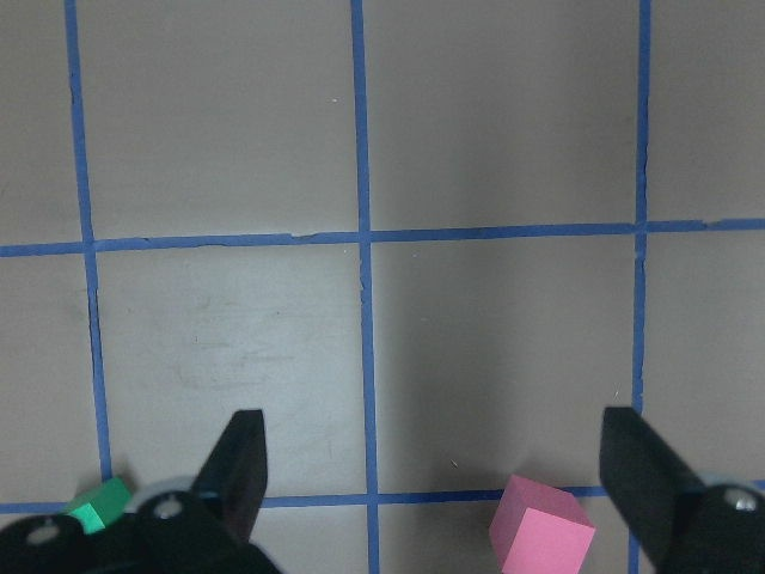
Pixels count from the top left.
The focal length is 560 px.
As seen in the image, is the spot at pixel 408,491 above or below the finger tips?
The spot at pixel 408,491 appears below the finger tips in the image.
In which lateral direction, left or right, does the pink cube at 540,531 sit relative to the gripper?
From what I can see, right.
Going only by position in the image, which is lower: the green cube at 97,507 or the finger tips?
In the image, the green cube at 97,507 appears lower than the finger tips.
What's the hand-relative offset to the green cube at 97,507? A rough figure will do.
26 centimetres to the left, 20 centimetres down and 25 centimetres forward.
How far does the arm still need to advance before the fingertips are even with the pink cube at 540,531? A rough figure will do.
It's 25 centimetres.
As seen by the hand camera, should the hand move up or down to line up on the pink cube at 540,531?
Needs to go down.
